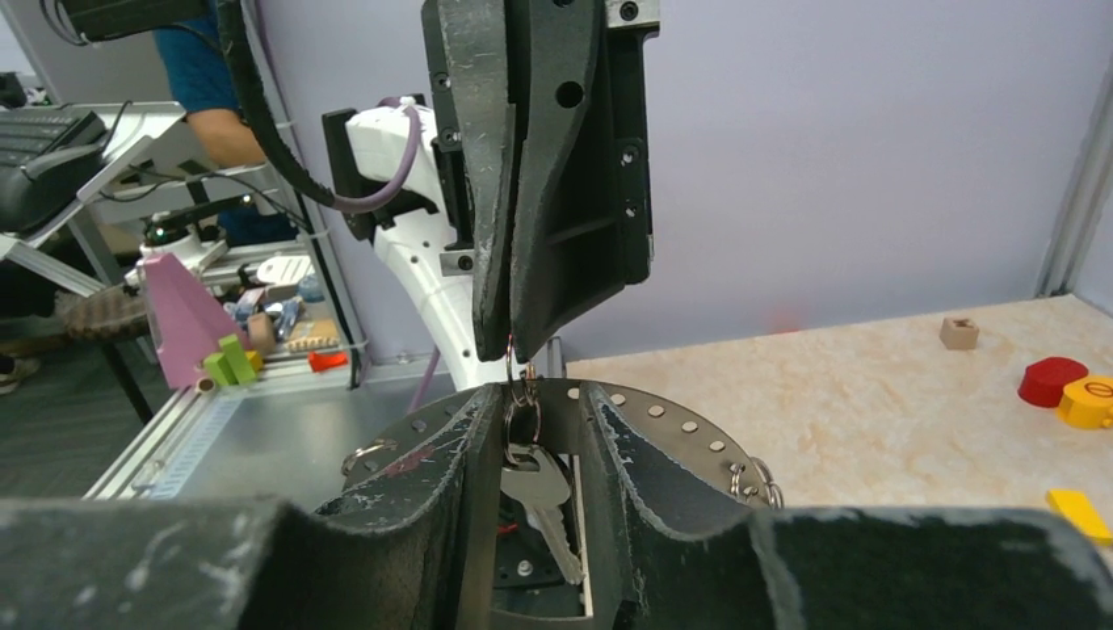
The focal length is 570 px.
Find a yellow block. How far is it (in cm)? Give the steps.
Pixel: (1083, 412)
Endpoints: (1084, 378), (1084, 428)
Size in pixels = 428 − 378 = 50 px
Real size ≈ 5.1 cm
Distance from the camera = focal length × real size ÷ size in pixels = 570 × 5.1 ÷ 50 = 58.1 cm
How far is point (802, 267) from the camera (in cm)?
80.1
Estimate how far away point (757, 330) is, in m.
0.85
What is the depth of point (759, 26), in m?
0.65
